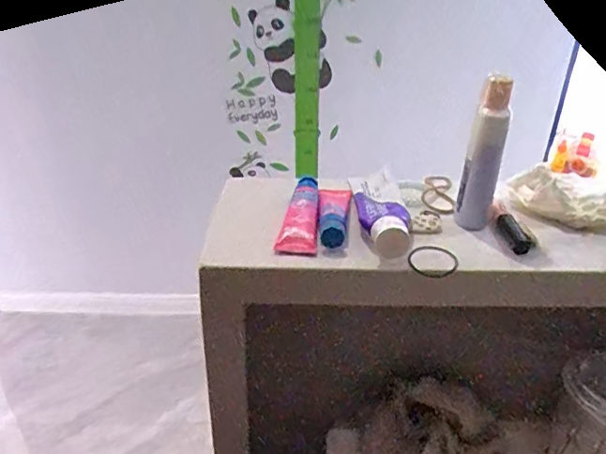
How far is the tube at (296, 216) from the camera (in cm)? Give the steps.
Edge pixels: (303, 177), (297, 255)
True span ≈ 7.6 cm
Apparent span = √((303 − 297)² + (255 − 177)²) = 78 px
Focal length ≈ 520 px
Depth = focal length × true span / apparent span = 520 × 7.6 / 78 = 50.7 cm
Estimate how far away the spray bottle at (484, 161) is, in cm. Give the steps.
Edge pixels: (501, 74), (468, 230)
True span ≈ 14.6 cm
Apparent span = √((501 − 468)² + (230 − 74)²) = 159 px
Depth = focal length × true span / apparent span = 520 × 14.6 / 159 = 47.7 cm
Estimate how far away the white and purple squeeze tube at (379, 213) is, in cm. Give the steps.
Edge pixels: (366, 175), (400, 256)
True span ≈ 8.6 cm
Apparent span = √((400 − 366)² + (256 − 175)²) = 88 px
Depth = focal length × true span / apparent span = 520 × 8.6 / 88 = 50.8 cm
